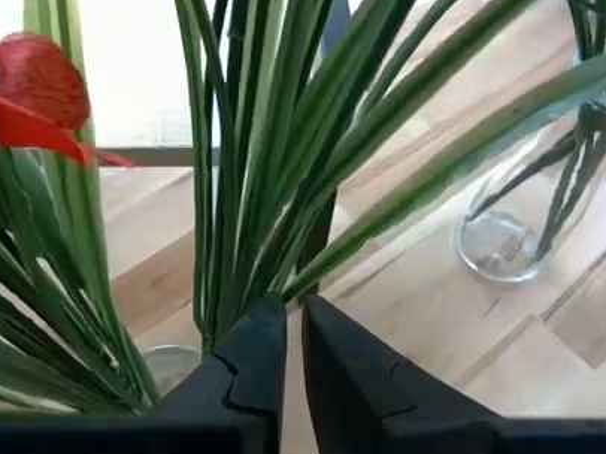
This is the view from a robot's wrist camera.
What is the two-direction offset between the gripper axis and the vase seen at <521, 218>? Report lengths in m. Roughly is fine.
Right by 0.17 m, down by 0.05 m
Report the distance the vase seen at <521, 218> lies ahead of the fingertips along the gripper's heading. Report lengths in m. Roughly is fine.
0.22 m
